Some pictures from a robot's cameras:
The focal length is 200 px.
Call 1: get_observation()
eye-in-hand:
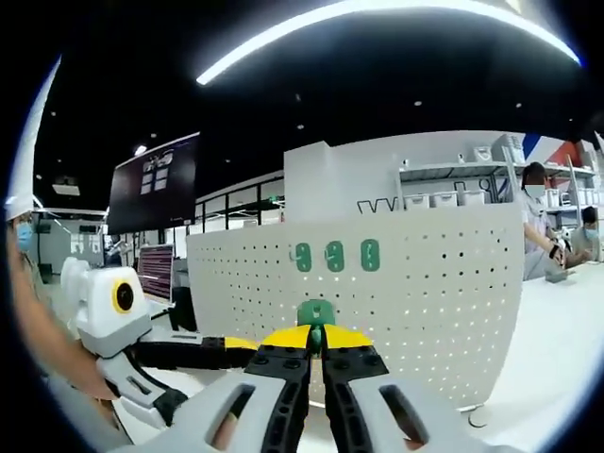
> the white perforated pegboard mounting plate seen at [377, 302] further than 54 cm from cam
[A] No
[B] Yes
[A] No
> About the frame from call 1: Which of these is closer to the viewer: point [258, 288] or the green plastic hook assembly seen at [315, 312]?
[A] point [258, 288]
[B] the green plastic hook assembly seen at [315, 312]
[B] the green plastic hook assembly seen at [315, 312]
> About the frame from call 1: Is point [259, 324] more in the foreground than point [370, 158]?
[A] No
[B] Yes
[B] Yes
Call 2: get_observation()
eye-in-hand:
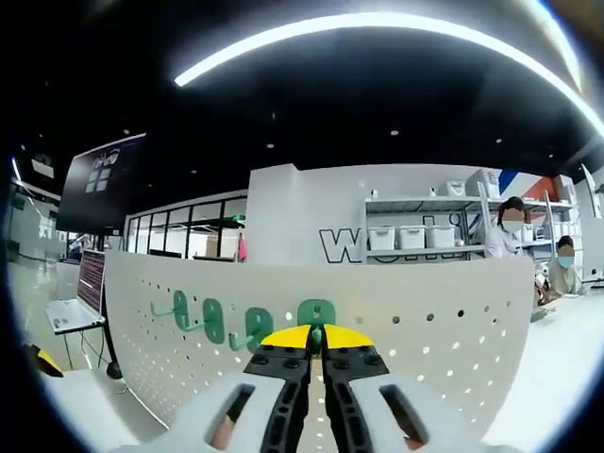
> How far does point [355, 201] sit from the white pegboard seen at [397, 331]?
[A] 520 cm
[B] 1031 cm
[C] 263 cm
[C] 263 cm
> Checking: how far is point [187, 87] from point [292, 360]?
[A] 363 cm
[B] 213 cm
[B] 213 cm
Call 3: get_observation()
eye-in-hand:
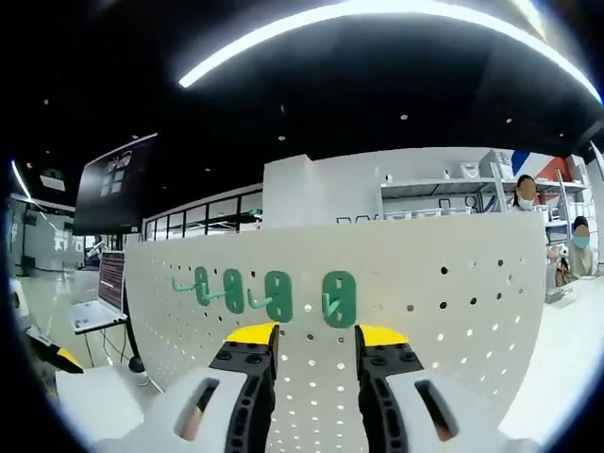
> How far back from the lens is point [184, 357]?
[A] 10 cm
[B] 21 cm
[B] 21 cm
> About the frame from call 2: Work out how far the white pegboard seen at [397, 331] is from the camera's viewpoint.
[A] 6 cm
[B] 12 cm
[B] 12 cm
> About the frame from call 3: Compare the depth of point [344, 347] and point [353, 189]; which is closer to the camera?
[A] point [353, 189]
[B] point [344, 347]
[B] point [344, 347]
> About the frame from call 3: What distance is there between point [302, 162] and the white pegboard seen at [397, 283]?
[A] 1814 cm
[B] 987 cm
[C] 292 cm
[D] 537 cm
[C] 292 cm
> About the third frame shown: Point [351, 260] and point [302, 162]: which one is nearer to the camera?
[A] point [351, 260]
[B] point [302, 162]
[A] point [351, 260]
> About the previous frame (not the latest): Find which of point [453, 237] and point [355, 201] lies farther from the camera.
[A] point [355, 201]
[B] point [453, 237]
[A] point [355, 201]
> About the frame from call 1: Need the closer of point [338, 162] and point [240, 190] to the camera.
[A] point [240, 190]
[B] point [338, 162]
[B] point [338, 162]
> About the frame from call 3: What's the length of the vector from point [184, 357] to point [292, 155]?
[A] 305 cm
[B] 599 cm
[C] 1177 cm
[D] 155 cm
[A] 305 cm
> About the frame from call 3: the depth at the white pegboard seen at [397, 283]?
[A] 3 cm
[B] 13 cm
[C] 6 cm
[B] 13 cm
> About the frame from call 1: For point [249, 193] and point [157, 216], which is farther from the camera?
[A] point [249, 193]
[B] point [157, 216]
[A] point [249, 193]
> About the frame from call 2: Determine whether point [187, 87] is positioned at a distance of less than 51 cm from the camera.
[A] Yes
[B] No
[B] No
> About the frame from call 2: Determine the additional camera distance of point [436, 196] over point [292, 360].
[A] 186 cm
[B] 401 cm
[A] 186 cm
